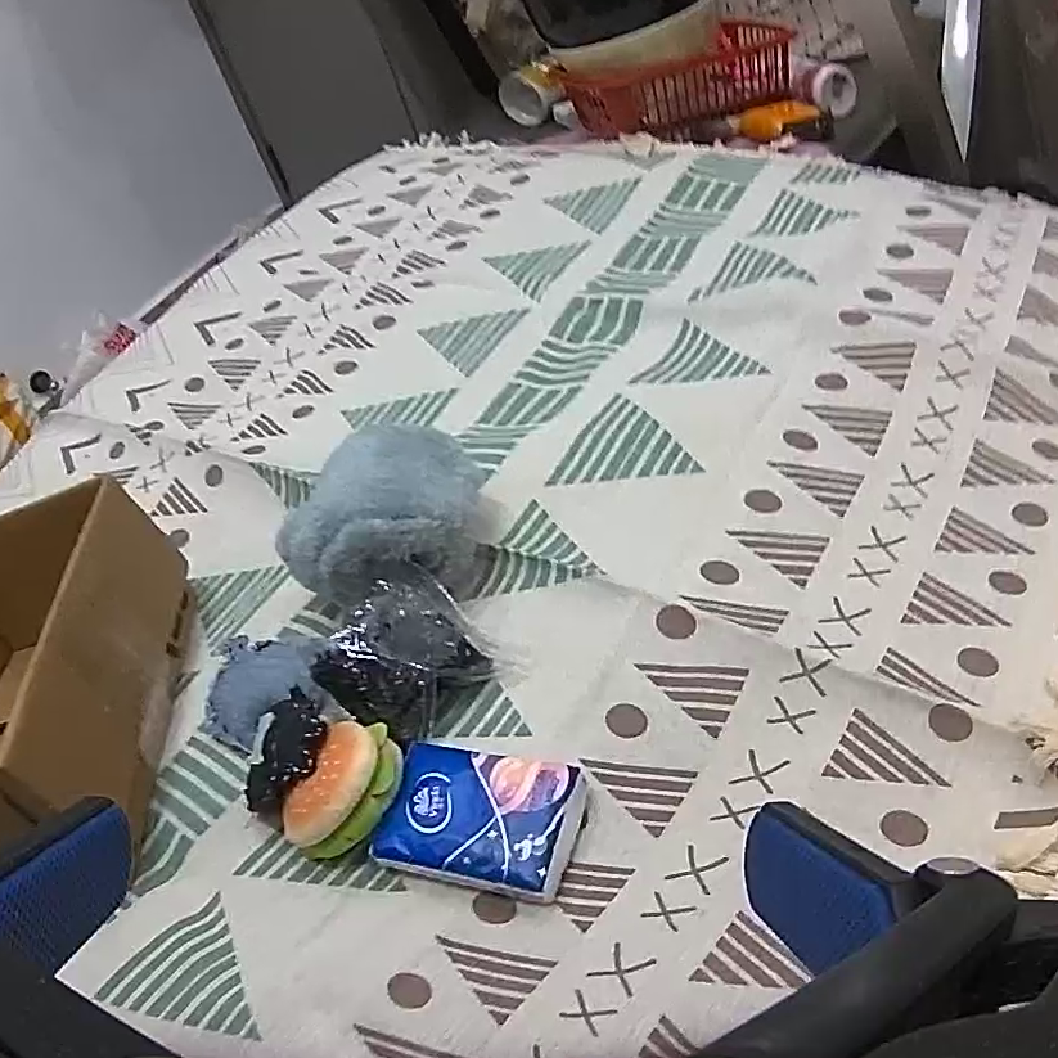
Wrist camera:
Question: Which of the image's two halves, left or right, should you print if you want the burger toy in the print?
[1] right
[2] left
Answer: [2]

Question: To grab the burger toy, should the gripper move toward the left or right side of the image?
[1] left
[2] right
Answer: [1]

